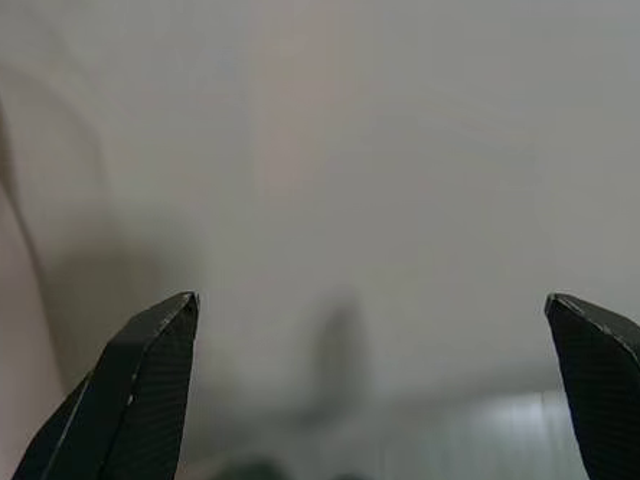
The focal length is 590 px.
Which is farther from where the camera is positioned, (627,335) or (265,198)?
(265,198)

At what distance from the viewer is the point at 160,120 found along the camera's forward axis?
0.241 metres

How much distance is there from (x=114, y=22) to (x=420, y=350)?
19.0 centimetres

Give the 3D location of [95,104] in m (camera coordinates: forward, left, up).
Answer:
(0.244, 0.095, 0.057)

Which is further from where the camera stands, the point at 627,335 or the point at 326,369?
the point at 326,369

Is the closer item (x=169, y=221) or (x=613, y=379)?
(x=613, y=379)

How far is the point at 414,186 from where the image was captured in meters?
0.233

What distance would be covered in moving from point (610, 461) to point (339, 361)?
15.5 cm

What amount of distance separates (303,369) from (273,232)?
57mm

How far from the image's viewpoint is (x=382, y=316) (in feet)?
0.751

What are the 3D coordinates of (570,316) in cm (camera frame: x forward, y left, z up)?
(10.3, -4.5, -1.4)

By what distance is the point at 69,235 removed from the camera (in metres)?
0.237

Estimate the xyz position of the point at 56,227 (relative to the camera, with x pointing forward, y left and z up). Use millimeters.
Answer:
(237, 108, 5)

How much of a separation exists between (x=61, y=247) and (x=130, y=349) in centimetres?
17.2

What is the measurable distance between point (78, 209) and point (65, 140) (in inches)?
1.20

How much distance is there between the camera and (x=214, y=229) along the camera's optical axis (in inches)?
9.20

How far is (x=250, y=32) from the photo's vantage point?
24.4cm

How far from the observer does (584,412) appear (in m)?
0.095

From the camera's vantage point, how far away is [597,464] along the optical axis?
90 millimetres

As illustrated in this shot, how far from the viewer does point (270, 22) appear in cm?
24.5

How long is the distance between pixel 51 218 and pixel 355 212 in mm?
125
